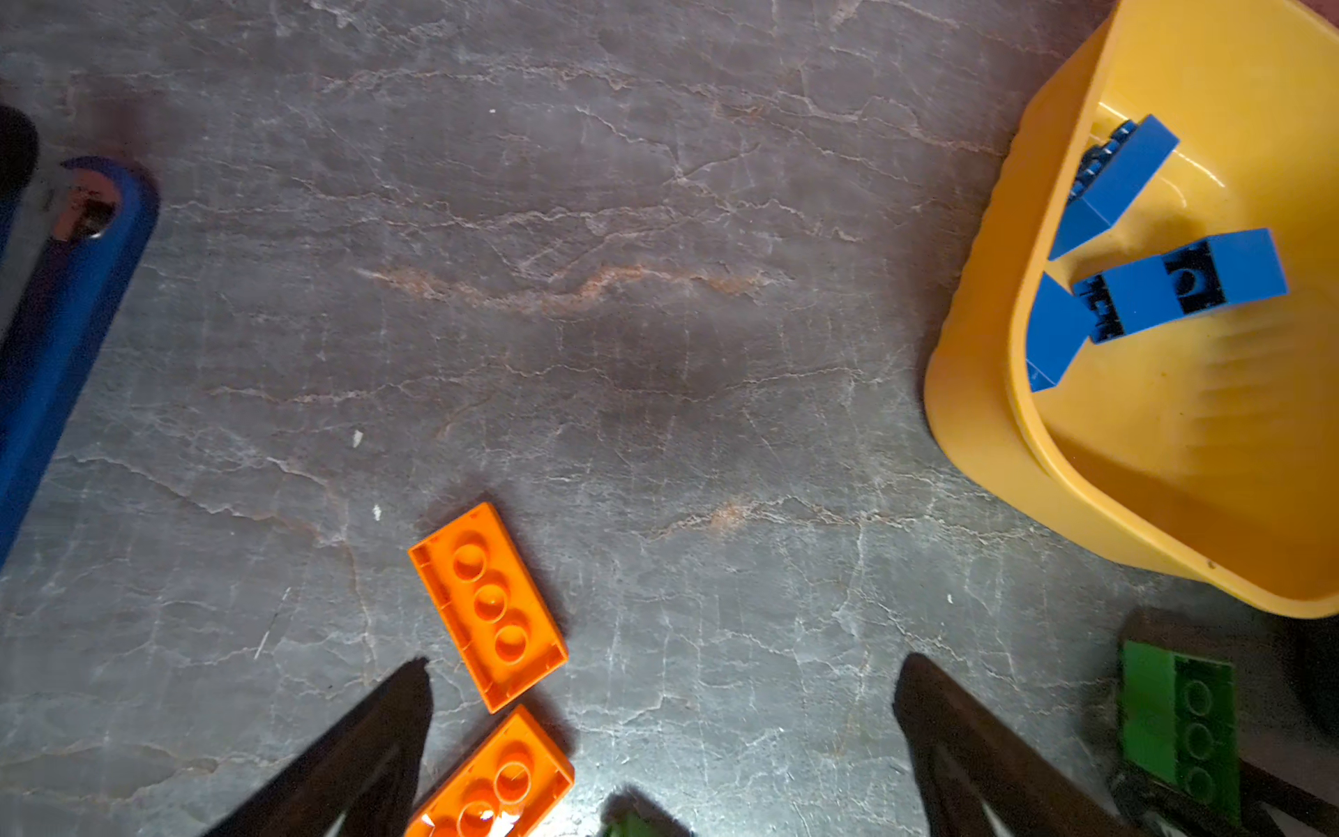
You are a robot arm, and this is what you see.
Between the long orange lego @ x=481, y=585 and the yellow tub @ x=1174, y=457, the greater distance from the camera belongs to the yellow tub.
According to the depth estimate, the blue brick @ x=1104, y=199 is 9 inches from the camera.
